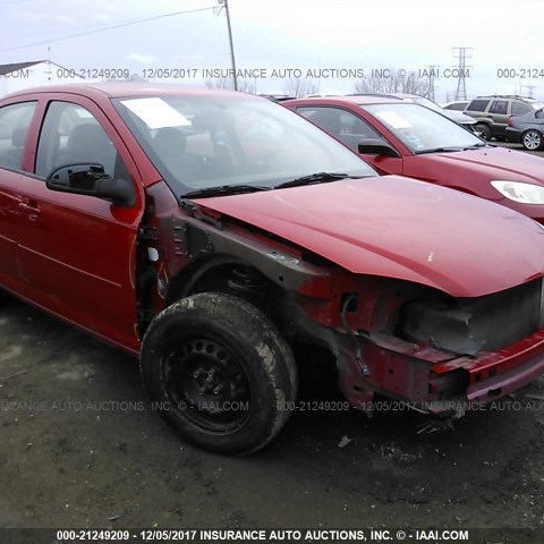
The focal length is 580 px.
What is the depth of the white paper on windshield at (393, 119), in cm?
586.7
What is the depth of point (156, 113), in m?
3.14
